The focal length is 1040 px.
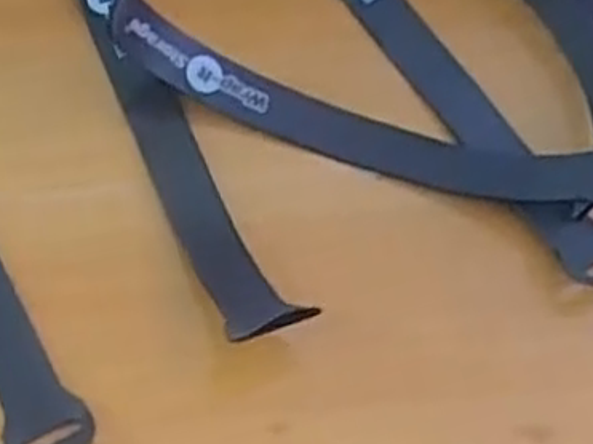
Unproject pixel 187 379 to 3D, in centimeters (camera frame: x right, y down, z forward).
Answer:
(-3.3, 4.9, 31.8)

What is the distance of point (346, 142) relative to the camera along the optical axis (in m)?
0.370

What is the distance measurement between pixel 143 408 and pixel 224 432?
0.084 feet

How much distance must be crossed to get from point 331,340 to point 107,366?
0.232 feet

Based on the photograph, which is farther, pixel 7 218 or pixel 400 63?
pixel 400 63

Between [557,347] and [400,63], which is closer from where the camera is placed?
[557,347]

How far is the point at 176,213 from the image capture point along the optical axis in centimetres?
34.6

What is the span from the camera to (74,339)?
32.1 cm

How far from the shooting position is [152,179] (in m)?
0.352

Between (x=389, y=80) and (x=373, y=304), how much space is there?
92 millimetres

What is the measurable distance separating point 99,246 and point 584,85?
18.3cm

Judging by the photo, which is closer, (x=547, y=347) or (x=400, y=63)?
(x=547, y=347)

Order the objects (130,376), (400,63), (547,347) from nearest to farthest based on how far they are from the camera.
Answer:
(130,376), (547,347), (400,63)

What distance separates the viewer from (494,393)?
0.339m

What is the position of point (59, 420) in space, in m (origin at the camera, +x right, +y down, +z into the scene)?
(-0.072, 0.061, 0.309)

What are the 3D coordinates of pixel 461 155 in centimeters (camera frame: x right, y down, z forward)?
(5.6, -2.3, 37.0)

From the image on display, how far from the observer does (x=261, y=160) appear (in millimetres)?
359

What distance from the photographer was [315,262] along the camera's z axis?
340mm

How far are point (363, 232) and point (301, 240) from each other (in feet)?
0.070

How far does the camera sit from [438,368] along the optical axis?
337mm

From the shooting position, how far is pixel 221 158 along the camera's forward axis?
0.359 meters

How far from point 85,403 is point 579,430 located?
153 millimetres

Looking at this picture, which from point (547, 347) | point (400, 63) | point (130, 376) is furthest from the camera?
point (400, 63)
